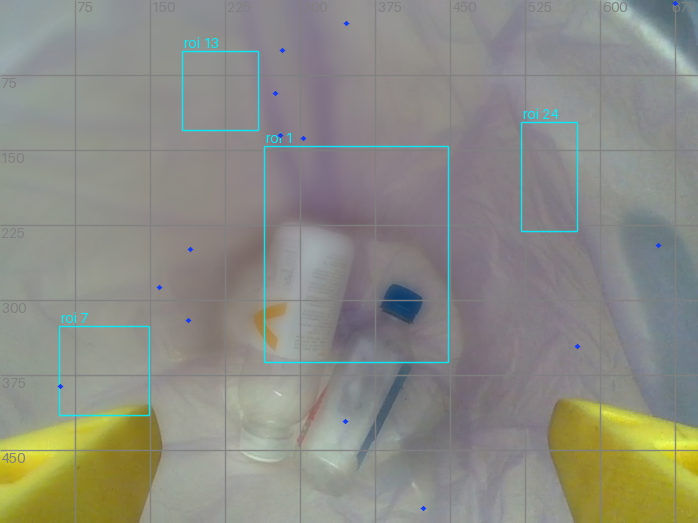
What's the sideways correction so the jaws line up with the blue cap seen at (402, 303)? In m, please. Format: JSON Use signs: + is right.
{"right_m": 0.042}
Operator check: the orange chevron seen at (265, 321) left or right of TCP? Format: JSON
{"estimate": "left"}
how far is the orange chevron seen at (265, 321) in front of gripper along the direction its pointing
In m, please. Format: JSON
{"estimate_m": 0.203}
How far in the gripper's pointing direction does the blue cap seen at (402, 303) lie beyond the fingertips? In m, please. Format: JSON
{"estimate_m": 0.225}
